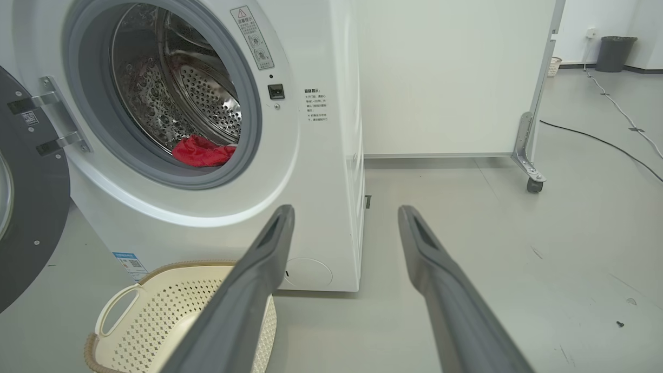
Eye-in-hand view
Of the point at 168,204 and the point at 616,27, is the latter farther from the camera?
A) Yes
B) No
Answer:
A
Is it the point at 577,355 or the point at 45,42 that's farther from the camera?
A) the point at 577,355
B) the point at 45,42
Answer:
A
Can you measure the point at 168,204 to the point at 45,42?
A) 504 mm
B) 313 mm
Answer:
B
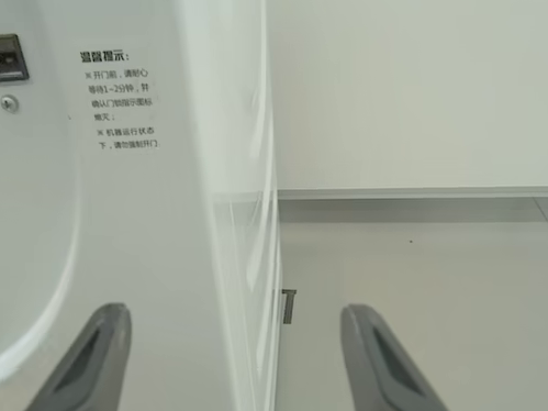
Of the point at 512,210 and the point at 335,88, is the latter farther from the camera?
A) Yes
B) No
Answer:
B
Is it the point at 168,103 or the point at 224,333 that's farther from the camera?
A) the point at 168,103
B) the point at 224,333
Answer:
B
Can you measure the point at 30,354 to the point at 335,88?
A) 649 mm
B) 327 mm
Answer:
A
